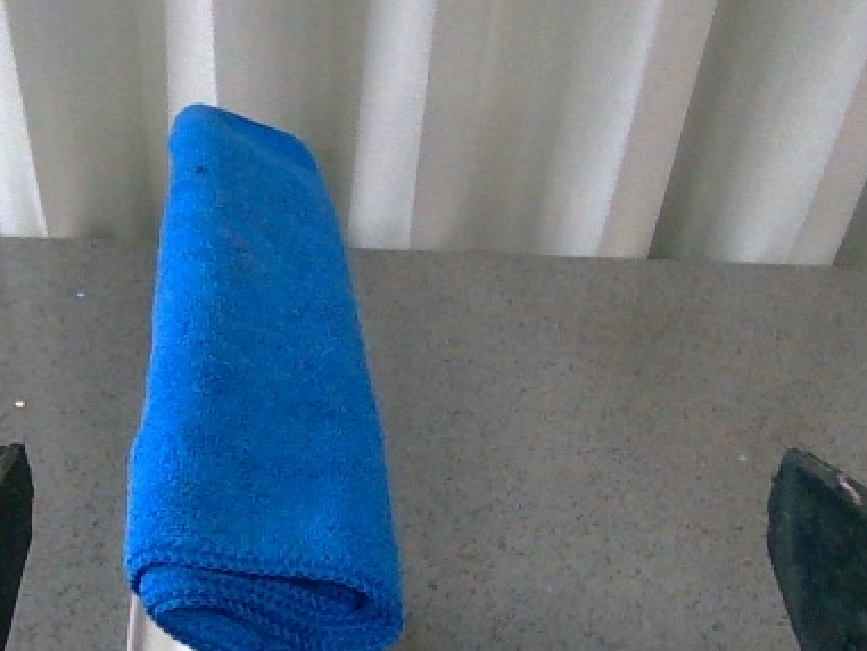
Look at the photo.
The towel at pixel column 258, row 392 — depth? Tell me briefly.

It's 34.9 cm away.

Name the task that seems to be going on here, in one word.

Folding

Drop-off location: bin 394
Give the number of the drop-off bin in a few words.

Bin 394

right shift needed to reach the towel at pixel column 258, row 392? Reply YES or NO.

NO

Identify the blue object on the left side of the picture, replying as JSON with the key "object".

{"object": "towel"}

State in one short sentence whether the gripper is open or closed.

The gripper is open.

